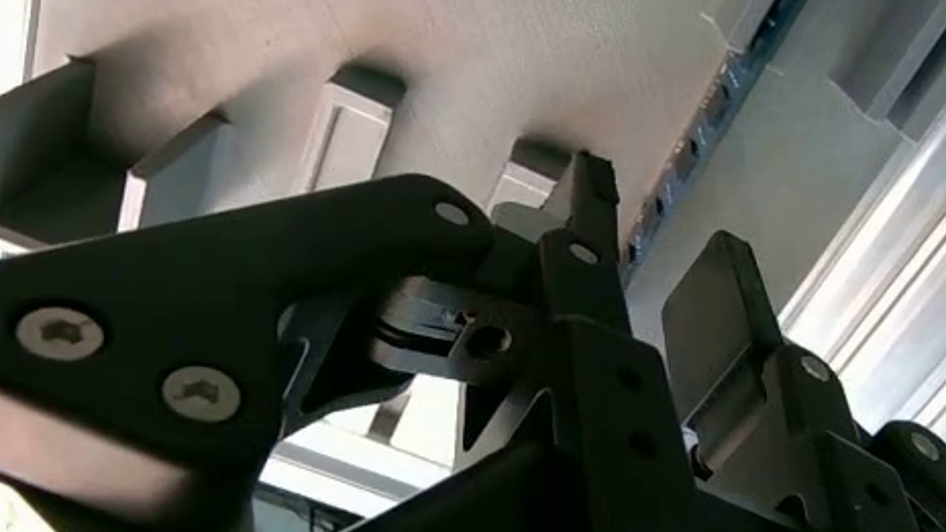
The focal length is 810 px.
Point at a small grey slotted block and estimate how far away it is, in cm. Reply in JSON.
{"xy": [359, 98], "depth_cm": 19.3}
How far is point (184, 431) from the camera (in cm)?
6.6
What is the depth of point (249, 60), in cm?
20.1
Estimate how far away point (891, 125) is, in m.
0.19
